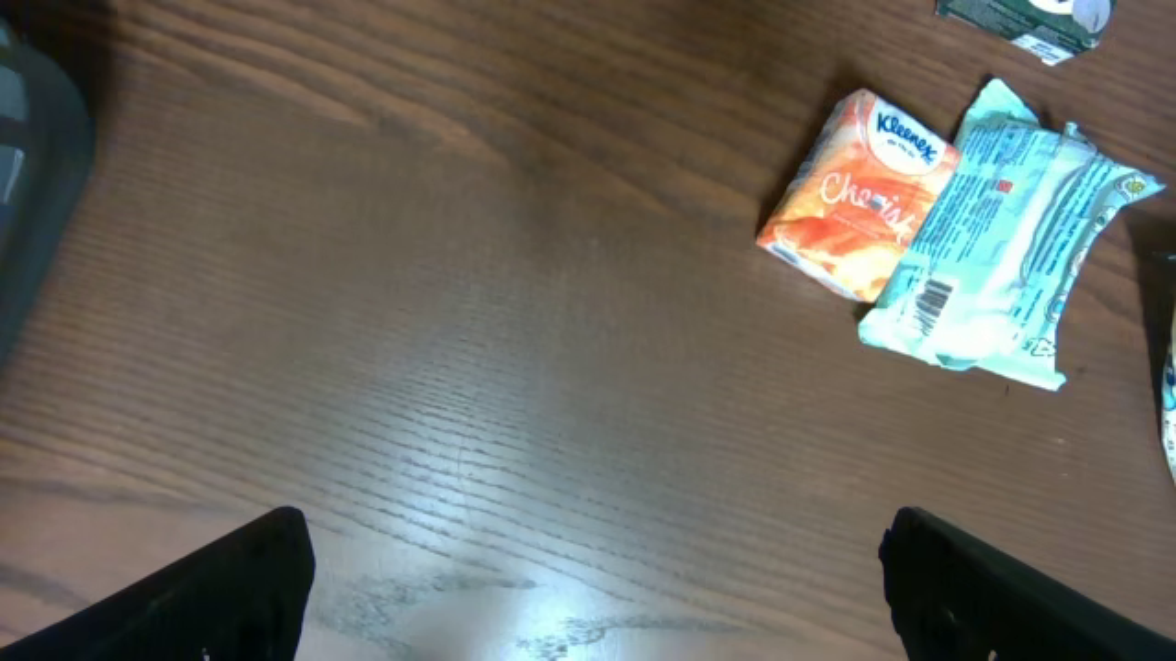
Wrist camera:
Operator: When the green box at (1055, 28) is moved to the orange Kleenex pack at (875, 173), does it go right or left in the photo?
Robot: Left
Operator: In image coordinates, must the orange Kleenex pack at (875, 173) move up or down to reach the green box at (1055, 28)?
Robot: Up
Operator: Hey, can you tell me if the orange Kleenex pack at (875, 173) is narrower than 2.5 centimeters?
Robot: Nope
